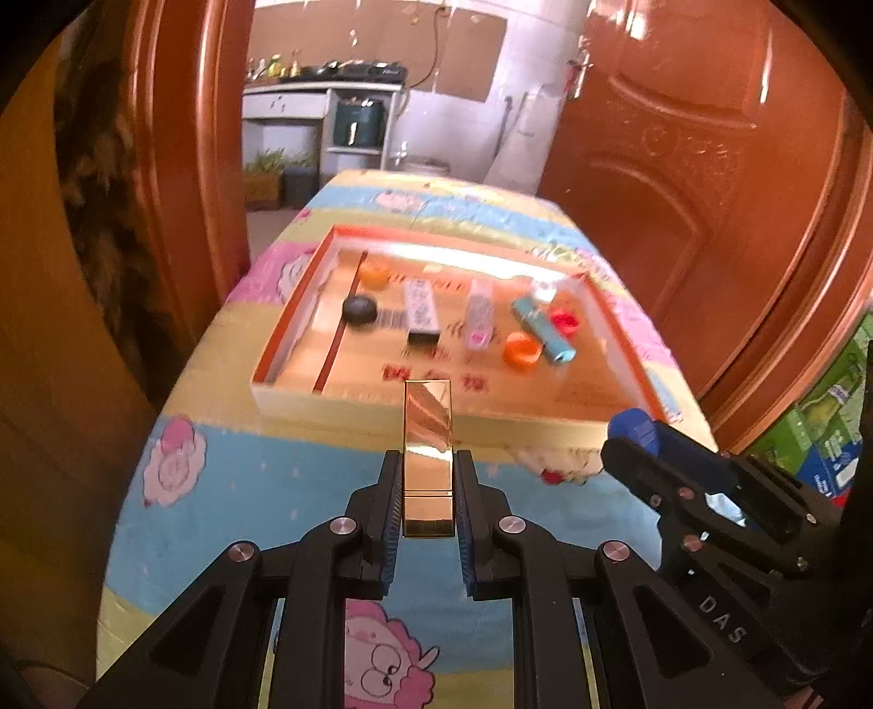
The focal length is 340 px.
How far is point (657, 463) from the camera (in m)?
0.11
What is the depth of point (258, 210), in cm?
157.6
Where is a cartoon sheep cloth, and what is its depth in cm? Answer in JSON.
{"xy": [383, 648], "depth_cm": 12.4}
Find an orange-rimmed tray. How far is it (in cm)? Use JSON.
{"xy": [322, 370], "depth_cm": 22.1}
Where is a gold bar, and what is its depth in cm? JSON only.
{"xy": [429, 510], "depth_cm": 10.8}
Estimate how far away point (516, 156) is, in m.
1.32
